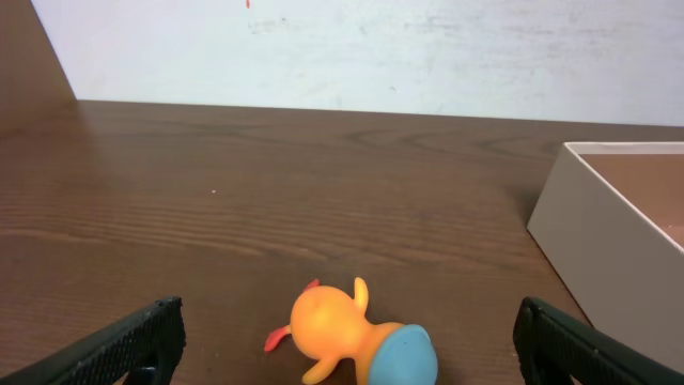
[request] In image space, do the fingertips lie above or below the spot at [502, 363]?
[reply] In the image, the fingertips are above the spot at [502, 363].
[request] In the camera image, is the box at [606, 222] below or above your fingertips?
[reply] In the camera image, the box at [606, 222] is above the fingertips.
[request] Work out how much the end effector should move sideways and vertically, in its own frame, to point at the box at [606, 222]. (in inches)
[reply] To line the gripper up with the box at [606, 222] in its own frame, it should move 7.6 in to the right and 2.3 in down.
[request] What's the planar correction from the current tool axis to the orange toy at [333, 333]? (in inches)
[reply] Move 0.3 in to the left and 4.1 in down.
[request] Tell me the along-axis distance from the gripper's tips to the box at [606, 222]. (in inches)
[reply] Still 5.8 in.
